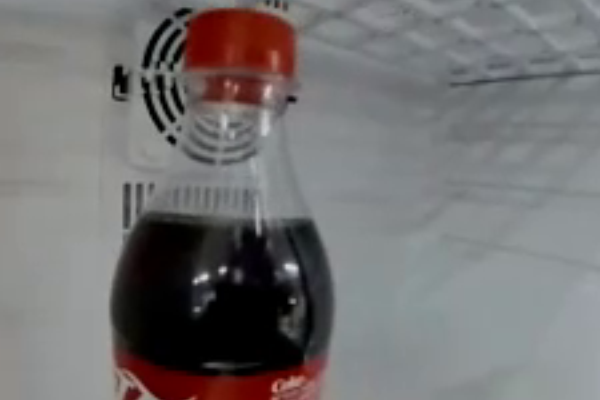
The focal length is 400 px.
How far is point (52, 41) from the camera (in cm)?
15.1
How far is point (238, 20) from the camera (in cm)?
9.3
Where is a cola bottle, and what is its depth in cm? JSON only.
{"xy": [220, 292], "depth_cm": 7.9}
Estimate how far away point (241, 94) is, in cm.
10.3
